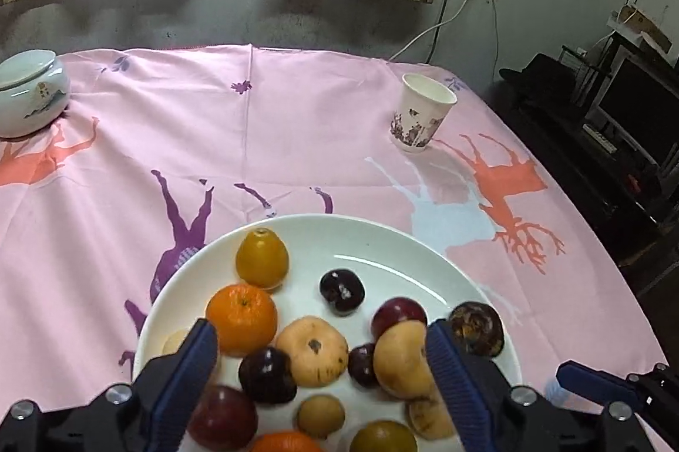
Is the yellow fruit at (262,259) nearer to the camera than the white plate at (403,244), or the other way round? the yellow fruit
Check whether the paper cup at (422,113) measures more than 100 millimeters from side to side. no
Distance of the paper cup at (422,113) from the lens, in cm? 39.6 centimeters
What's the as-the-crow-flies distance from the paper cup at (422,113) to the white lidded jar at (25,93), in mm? 486 millimeters
